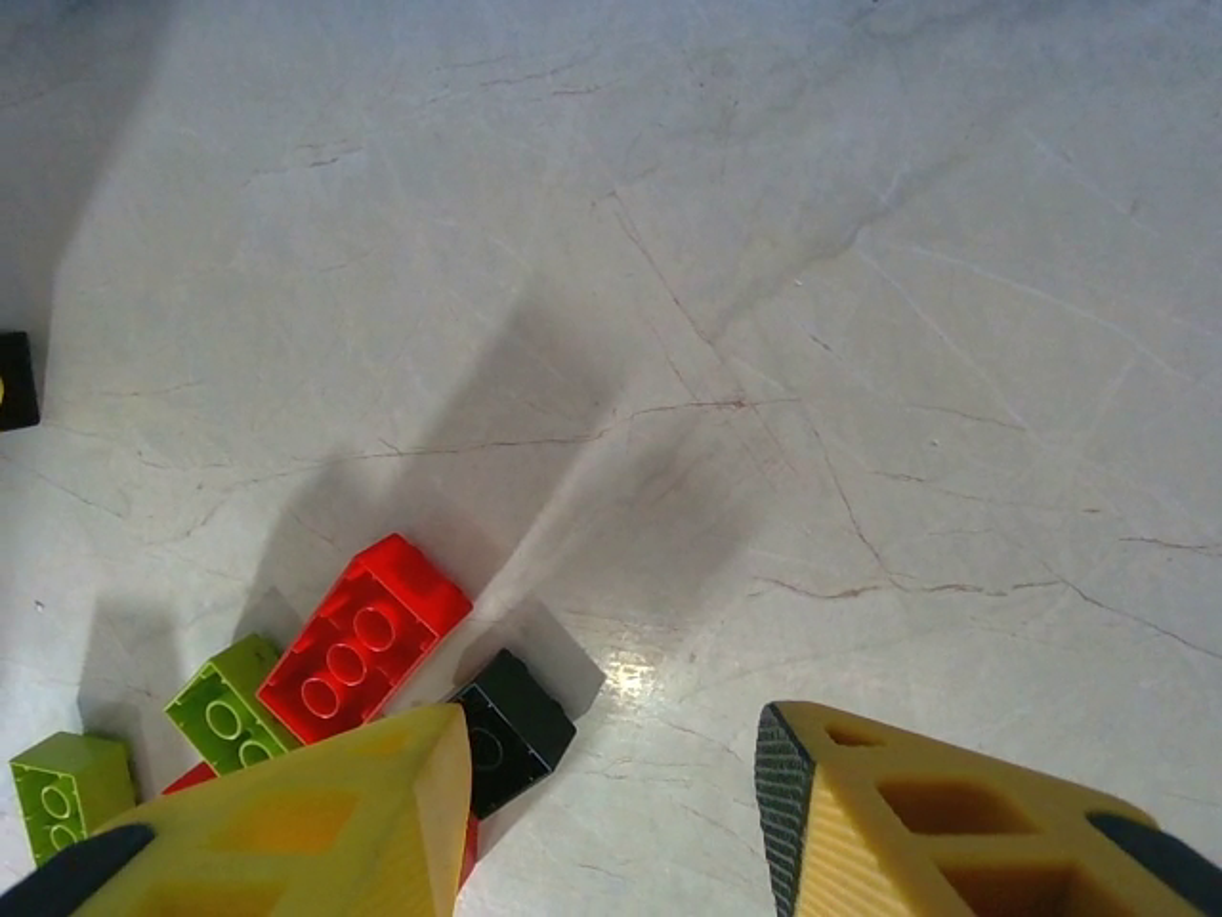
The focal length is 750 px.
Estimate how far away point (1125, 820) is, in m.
0.062
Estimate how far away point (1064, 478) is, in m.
0.163
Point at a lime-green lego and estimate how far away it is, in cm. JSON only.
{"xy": [73, 778], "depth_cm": 25.7}
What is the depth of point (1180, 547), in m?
0.159
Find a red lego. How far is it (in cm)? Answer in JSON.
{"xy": [392, 606], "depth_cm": 20.1}
